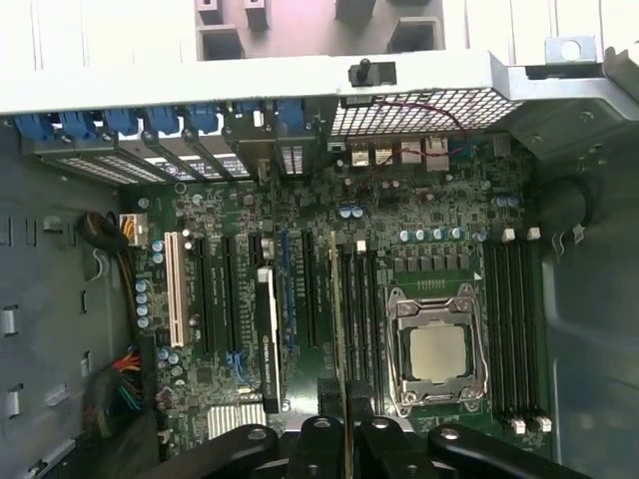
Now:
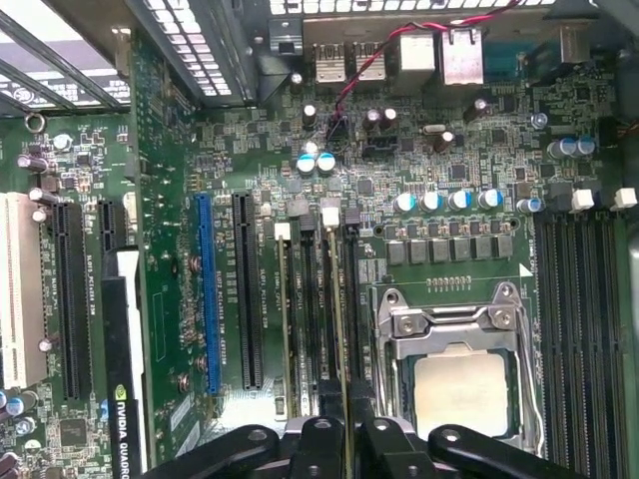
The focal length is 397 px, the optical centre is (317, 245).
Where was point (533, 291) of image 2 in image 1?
[482, 289]
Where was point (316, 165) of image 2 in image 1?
[351, 214]
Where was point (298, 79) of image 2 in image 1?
[340, 163]
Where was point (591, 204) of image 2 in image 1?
[513, 237]
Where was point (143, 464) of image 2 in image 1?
[276, 374]
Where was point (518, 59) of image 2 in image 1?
[473, 147]
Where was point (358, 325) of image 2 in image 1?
[376, 310]
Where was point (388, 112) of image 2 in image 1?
[394, 182]
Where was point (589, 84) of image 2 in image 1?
[516, 161]
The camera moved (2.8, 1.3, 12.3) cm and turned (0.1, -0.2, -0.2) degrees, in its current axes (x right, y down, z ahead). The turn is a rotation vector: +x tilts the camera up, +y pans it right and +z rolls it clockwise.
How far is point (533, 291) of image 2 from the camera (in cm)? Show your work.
In image 1: (482, 289)
Lens distortion: small
With the camera's turn undone = (482, 289) rotated by (-0.1, 0.2, 0.2) degrees = (484, 290)
Parallax in x = 484 - 533 = -49 px
Pixels from centre = 484 - 317 = 167 px
Depth = (focal length × move right - pixels from centre × move ahead) / parallax = (397 × 2.8 - 167 × 12.3) / (-49) = (1111.6 - 2054.1) / (-49) = -942.5 / (-49) = 19.2 cm
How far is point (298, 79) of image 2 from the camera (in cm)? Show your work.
In image 1: (340, 163)
Lens distortion: small
With the camera's turn undone = (340, 163) rotated by (-0.1, 0.2, 0.2) degrees = (342, 164)
Parallax in y = 164 - 79 = 85 px
Pixels from centre = 164 - 245 = -81 px
Depth = (focal length × move down - pixels from centre × move ahead) / parallax = (397 × 1.3 - (-81) × 12.3) / 85 = (516.1 - (-996.3)) / 85 = 1512.4 / 85 = 17.8 cm
